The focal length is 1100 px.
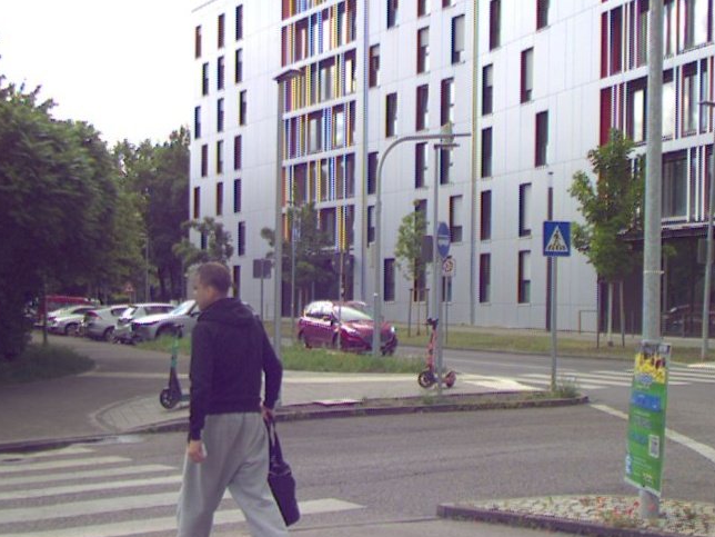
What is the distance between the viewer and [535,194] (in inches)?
1884

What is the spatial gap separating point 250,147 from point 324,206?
9278 millimetres

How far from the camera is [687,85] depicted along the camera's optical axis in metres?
39.1

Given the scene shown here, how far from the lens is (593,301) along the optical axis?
43.7m

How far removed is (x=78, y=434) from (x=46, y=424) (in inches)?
36.3

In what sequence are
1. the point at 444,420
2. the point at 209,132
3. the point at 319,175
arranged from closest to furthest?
1. the point at 444,420
2. the point at 319,175
3. the point at 209,132

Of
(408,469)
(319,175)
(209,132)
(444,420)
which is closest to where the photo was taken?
(408,469)

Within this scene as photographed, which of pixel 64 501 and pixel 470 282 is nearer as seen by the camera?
pixel 64 501

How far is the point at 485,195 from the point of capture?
5226 centimetres

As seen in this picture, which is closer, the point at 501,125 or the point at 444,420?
the point at 444,420

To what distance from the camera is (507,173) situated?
50.0m

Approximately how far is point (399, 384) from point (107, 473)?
33.4 feet

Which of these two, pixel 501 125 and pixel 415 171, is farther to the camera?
pixel 415 171

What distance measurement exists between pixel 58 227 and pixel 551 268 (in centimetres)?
2692

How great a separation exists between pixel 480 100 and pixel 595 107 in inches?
375

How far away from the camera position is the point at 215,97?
3022 inches

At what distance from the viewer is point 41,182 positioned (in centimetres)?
1875

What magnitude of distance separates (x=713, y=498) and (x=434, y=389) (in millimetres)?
10150

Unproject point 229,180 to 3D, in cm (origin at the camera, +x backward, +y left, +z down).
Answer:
(-7497, 889, -572)

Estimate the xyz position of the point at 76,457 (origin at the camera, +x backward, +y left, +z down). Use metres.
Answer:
(-12.04, 3.16, 2.03)

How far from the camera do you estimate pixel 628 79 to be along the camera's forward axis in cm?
4224

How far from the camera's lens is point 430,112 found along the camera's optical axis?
55941 millimetres

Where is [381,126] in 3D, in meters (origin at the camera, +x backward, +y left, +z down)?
(-59.65, -1.15, -7.28)
